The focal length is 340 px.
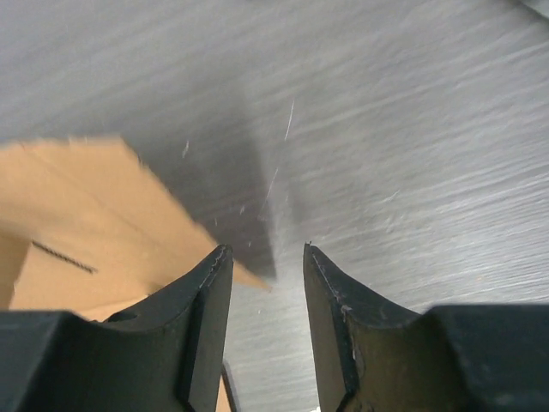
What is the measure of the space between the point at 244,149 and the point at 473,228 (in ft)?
0.603

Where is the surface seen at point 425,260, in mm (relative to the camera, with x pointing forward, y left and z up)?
(252, -117, -38)

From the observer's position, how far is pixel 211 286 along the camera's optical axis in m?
0.099

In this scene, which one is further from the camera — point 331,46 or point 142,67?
point 142,67

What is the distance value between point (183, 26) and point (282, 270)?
223 millimetres

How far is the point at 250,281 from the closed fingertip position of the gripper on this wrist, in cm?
13.9

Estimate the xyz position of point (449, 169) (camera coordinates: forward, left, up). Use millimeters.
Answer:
(246, -132, 30)

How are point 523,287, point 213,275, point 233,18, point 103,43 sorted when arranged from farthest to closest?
point 103,43 → point 233,18 → point 523,287 → point 213,275

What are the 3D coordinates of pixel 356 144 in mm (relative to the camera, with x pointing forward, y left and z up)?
(259, -66, 50)

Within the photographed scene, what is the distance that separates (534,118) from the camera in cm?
23.3

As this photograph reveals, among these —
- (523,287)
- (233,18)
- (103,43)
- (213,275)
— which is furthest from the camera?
(103,43)

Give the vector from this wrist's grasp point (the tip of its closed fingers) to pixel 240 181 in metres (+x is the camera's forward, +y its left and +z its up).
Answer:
(0.130, 0.022, 0.041)

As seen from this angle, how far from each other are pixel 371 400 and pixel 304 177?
217 millimetres

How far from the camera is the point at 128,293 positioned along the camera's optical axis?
1.007 ft

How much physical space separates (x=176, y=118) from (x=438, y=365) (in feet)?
0.947

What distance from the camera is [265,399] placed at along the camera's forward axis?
284mm

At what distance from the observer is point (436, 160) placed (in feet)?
0.812

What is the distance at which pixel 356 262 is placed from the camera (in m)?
0.263

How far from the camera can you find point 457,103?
24.3 cm

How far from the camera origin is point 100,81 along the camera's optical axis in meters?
0.304

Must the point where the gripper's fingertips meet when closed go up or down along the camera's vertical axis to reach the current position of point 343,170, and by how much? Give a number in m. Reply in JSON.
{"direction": "up", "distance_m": 0.048}

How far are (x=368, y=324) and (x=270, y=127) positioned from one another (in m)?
0.228

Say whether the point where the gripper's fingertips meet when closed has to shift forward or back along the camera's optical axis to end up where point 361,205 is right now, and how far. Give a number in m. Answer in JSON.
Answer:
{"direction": "forward", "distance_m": 0.111}

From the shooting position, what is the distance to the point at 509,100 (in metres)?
0.235

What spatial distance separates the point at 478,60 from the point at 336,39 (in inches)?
4.04

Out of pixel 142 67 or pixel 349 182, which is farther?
pixel 142 67

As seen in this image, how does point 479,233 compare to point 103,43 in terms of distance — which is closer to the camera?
point 479,233
